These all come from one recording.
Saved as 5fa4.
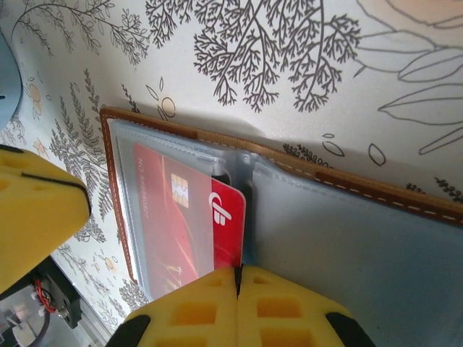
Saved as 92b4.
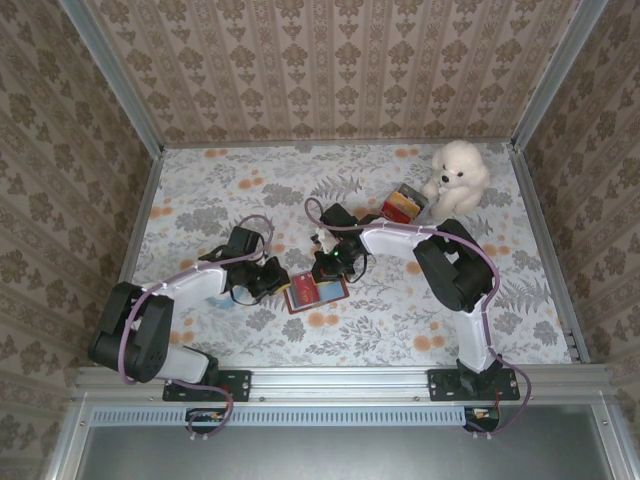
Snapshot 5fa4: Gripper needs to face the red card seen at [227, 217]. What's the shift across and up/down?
3 millimeters to the left / 25 millimeters up
